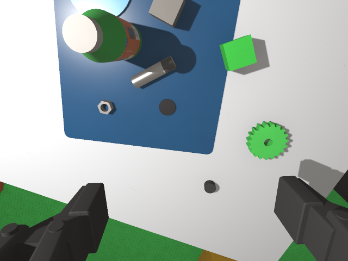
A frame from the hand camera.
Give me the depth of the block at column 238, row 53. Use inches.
10.6
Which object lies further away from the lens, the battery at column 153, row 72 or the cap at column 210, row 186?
cap
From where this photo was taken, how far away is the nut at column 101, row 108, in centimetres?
33.6
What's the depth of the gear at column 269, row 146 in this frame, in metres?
0.331
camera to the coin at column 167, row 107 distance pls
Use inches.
13.1
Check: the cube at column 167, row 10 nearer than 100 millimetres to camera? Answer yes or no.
No
